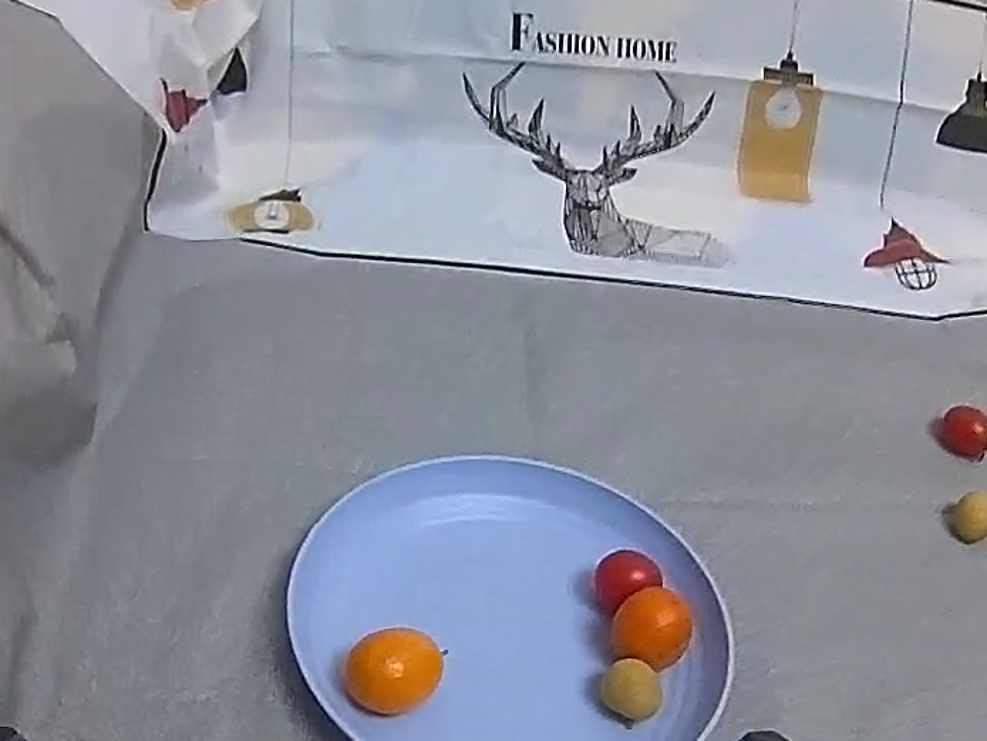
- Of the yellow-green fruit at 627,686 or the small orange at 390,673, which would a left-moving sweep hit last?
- The small orange
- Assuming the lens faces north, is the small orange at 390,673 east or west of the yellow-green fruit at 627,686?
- West
